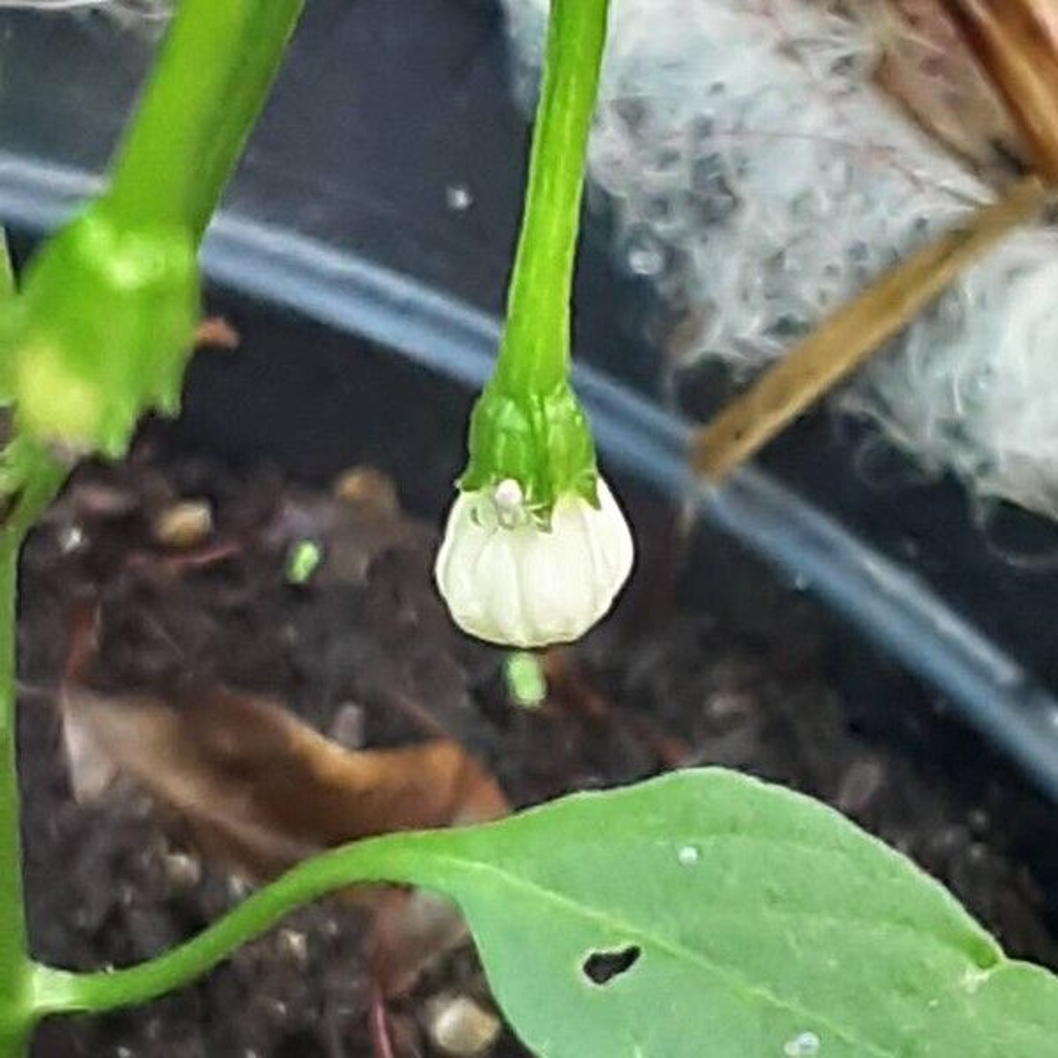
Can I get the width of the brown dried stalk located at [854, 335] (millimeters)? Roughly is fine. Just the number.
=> 3
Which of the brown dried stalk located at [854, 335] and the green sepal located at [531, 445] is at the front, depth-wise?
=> green sepal
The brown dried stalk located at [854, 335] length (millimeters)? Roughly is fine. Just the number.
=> 31
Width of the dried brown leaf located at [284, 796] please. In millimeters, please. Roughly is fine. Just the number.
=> 10
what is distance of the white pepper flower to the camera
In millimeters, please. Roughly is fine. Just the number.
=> 150
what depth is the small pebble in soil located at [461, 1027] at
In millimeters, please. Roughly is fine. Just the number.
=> 214
